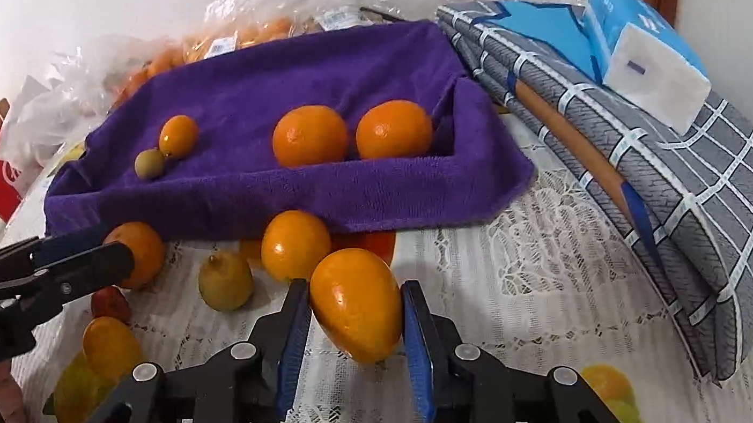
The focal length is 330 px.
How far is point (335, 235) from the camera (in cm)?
16.1
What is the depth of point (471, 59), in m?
0.23
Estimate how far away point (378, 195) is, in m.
0.14
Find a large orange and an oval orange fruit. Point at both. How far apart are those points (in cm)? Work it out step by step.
Large orange: pixel (356, 305), depth ≈ 9.9 cm
Oval orange fruit: pixel (296, 240), depth ≈ 13.6 cm
Difference across the image ≈ 3.0 cm
Depth difference = 13.6 − 9.9 = 3.7 cm
Total distance = √(difference across the image² + depth difference²) = √(3.0² + 3.7²) = 4.8 cm
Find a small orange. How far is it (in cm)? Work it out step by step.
Pixel: (398, 126)
Edge pixels: (356, 130), (432, 127)
Size in pixels = √((432 − 356)² + (130 − 127)²) = 76 px
True size ≈ 3.9 cm
Depth = focal length × true size ÷ size in pixels = 330 × 3.9 ÷ 76 = 16.9 cm
